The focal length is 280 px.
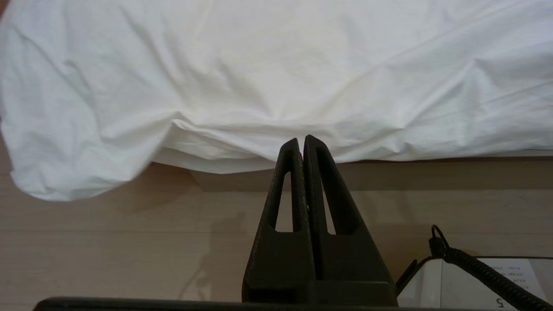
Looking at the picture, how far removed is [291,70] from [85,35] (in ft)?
0.942

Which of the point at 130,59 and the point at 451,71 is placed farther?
the point at 130,59

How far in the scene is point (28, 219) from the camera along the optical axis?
0.901 metres

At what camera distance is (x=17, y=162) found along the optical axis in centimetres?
40.5

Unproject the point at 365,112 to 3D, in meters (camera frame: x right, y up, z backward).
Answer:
(0.096, 0.050, -0.301)

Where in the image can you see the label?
(510,276)

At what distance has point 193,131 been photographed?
14.41 inches

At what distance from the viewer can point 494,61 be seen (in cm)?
31.1

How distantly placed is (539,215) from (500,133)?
0.691 metres

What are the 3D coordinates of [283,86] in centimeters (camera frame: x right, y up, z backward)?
(0.9, 8.9, -34.4)

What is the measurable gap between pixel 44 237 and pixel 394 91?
1059 millimetres

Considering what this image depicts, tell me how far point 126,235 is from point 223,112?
2.233 ft

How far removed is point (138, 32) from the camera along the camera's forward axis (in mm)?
374

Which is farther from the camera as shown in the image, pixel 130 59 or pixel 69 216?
pixel 69 216

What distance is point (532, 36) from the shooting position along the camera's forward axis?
1.014ft

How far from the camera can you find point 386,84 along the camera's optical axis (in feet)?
1.018

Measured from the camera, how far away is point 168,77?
1.251 feet
